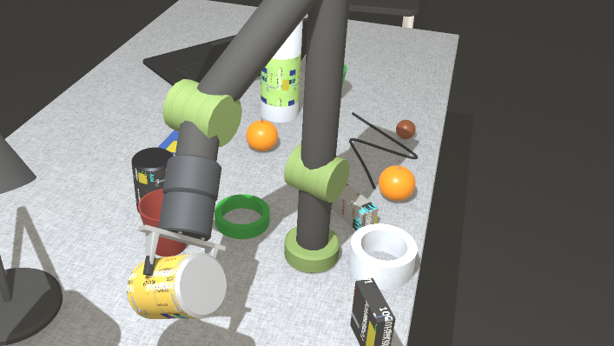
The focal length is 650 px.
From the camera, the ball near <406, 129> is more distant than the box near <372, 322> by 0.52 meters.
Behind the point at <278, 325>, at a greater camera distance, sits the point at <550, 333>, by 0.94 meters.
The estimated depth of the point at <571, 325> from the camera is 1.95 meters.
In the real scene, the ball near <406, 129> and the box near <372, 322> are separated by 0.61 meters, point to point.
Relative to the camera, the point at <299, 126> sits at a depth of 1.46 meters.
